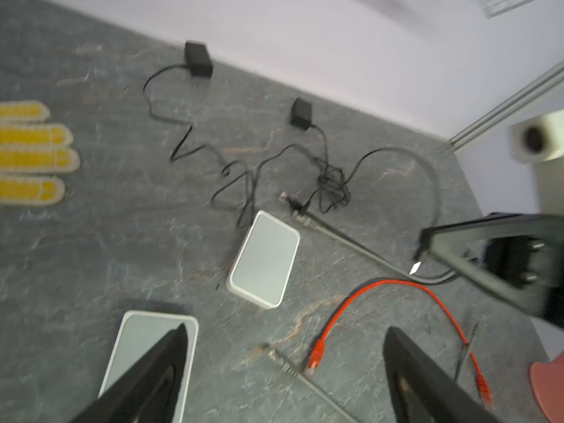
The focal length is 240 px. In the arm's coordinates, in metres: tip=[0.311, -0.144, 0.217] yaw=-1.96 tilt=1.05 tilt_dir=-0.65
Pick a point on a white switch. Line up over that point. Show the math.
White switch: at (144, 338)
Spot straight below the gripper: (198, 353)
Gap right in the picture ≈ -0.054 m
Gap up in the picture ≈ 0.011 m
Picture right, in the arm's axes = (cos(yaw), sin(yaw)) = (cos(-1.96), sin(-1.96)) = (-0.379, -0.925)
Picture up, in the arm's axes = (-sin(yaw), cos(yaw)) = (0.925, -0.379)
Move = gap right × picture right + gap up × picture up = -0.054 × (-0.379, -0.925) + 0.011 × (0.925, -0.379) = (0.031, 0.046) m
Goal = tip + move = (0.311, -0.144) + (0.031, 0.046) = (0.342, -0.098) m
Distance to move = √(0.031² + 0.046²) = 0.055 m
Lined up to begin with (within 0.02 m)? 0.055 ≥ 0.02, so no
